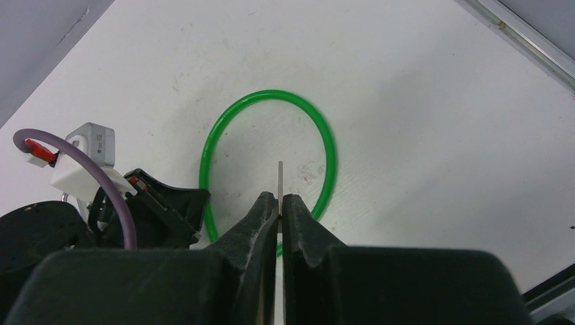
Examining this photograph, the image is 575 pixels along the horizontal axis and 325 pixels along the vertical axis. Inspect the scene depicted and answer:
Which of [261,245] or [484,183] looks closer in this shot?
[261,245]

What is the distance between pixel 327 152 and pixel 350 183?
0.04 meters

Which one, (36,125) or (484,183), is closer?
(484,183)

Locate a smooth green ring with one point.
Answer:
[271,95]

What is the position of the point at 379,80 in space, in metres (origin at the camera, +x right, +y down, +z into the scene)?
(0.110, -0.095, 0.344)

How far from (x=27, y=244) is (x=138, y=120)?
0.32 m

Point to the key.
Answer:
(279, 177)

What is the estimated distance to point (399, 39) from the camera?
34.3 cm

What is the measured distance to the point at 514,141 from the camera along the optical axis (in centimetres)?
29.0

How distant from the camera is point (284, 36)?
396 millimetres

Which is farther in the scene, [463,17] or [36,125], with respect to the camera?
[36,125]

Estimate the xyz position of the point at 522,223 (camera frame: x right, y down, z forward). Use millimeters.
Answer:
(227, 59, 279)

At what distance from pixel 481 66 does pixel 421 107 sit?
2.86 inches

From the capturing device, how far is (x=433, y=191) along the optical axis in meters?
0.31

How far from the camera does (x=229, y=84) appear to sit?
0.42 m

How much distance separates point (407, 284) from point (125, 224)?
266 millimetres

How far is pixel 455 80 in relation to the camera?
317 millimetres

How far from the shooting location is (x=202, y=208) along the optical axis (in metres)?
0.36

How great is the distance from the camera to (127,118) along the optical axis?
47.5 centimetres
